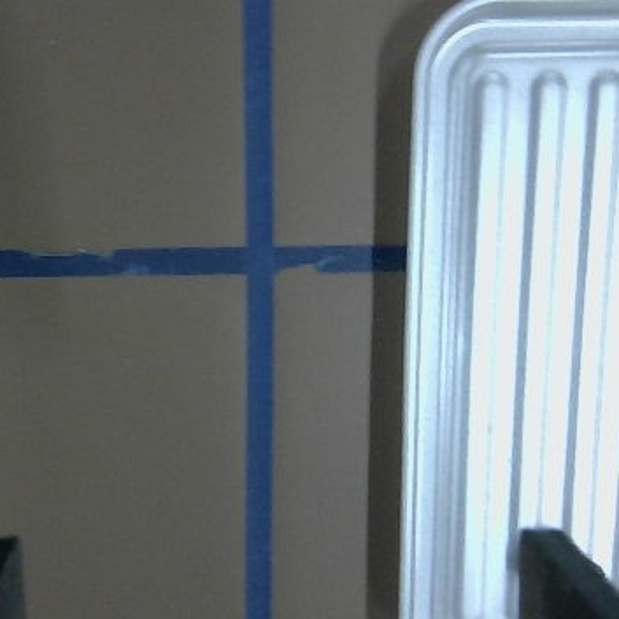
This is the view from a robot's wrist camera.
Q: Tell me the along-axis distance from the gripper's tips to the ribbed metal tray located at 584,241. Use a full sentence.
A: The ribbed metal tray located at 584,241 lies ahead of the gripper tips, along the gripper axis, by 13.3cm.
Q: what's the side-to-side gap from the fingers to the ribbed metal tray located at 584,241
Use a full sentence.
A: Measured sideways from the fingers, the position of the ribbed metal tray located at 584,241 is 12.1cm right.
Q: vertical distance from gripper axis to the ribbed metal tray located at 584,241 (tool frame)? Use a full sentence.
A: Looking through the wrist camera, the vertical separation between the gripper's forward line and the ribbed metal tray located at 584,241 is 4.9cm up.
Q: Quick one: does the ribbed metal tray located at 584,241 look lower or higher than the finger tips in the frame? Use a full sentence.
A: The ribbed metal tray located at 584,241 is higher in the frame.
